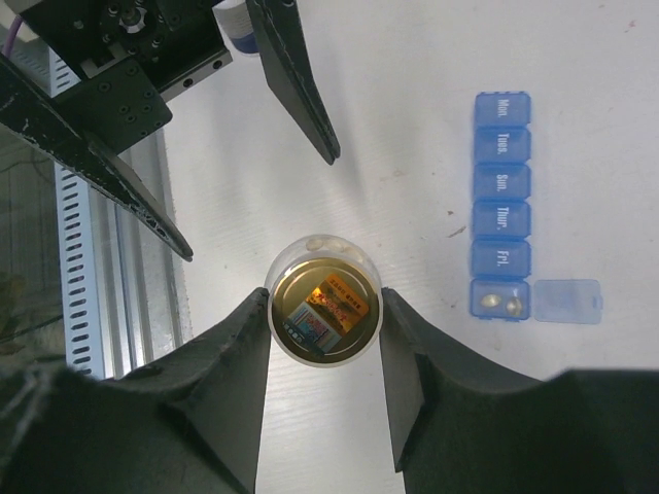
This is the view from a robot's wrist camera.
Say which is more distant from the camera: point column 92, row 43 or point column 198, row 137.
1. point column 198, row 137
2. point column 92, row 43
1.
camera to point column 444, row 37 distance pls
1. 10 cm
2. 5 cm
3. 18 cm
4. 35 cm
4.
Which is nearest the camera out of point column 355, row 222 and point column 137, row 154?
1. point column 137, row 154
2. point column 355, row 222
2.
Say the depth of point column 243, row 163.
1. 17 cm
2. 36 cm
2.
